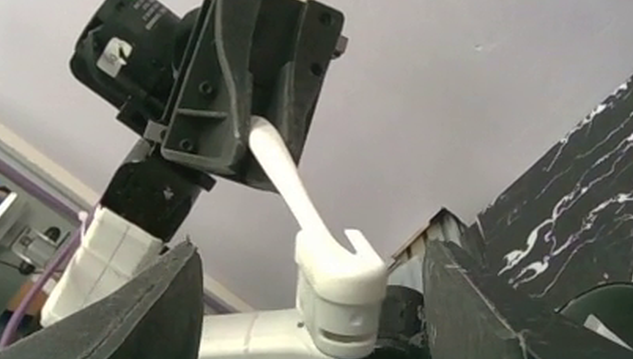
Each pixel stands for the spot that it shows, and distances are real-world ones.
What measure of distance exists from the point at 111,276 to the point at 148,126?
0.160 metres

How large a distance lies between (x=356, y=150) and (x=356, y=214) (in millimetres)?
90

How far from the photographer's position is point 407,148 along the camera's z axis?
84.5cm

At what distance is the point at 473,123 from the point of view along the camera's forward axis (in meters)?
0.830

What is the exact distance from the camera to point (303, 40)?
0.347m

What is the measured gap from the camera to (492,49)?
2.592 ft

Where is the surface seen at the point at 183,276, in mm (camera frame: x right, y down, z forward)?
(-24, 17, 122)

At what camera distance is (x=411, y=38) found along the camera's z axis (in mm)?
788

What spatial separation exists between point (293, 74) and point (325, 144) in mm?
511

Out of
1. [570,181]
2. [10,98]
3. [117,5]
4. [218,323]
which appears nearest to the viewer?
[117,5]

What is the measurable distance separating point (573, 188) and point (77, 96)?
0.579 meters

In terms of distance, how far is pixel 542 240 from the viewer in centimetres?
67.8

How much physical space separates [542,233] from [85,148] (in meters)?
0.551

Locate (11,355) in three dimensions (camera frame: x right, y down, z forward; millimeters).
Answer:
(-37, 22, 84)

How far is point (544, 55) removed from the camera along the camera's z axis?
0.792 m

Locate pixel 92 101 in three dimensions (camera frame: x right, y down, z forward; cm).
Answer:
(-27.2, -9.5, 82.9)

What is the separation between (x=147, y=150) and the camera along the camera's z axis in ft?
1.468

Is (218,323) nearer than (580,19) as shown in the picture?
Yes

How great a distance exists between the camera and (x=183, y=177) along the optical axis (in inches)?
17.57

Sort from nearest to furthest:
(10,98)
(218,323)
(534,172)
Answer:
(218,323) → (534,172) → (10,98)

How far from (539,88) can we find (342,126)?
24.0 centimetres

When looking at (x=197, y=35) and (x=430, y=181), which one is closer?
(x=197, y=35)

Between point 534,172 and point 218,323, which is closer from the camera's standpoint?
point 218,323
